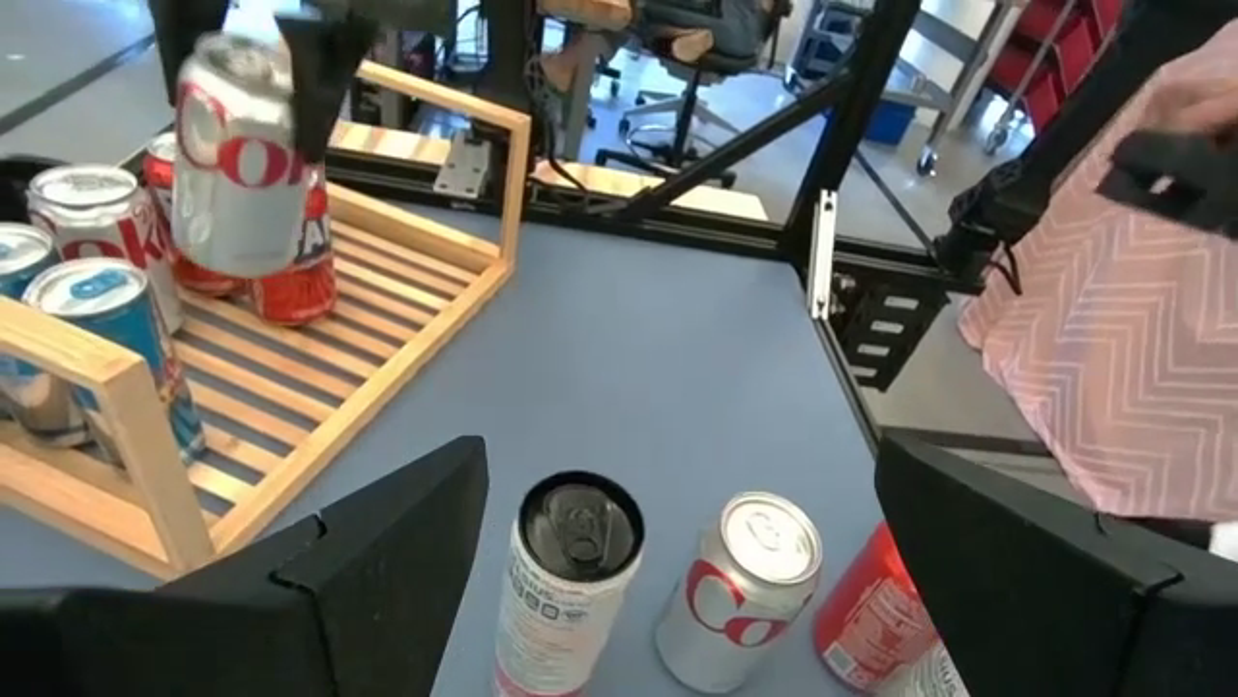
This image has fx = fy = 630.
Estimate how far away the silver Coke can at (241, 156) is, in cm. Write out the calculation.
Physical size ≈ 6.3 cm
Opposite edges: (176, 153), (300, 159)
Size in the image = √((300 − 176)² + (159 − 153)²) = 124 px
Depth = focal length × physical size ÷ size in the image = 630 × 6.3 ÷ 124 = 32.0 cm
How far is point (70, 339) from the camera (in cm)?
24.2
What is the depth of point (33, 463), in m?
0.344
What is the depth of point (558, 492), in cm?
28.4
